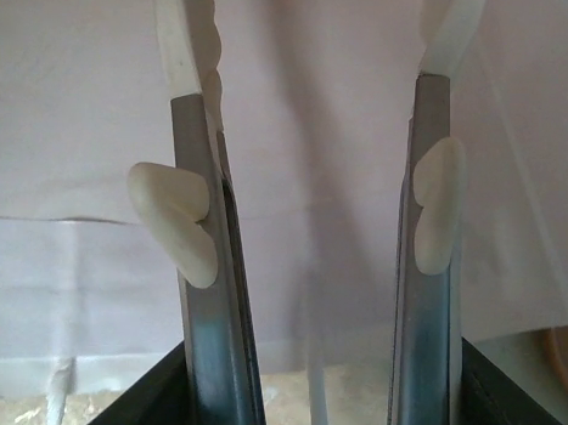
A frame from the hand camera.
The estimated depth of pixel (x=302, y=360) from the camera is 191 mm.
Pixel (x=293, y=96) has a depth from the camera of 210 mm.
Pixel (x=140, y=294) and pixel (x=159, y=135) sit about 66 mm from each other.
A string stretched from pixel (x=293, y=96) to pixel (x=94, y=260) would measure 107 mm.
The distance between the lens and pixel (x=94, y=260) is 194 mm.
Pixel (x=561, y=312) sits 196 mm from the camera.
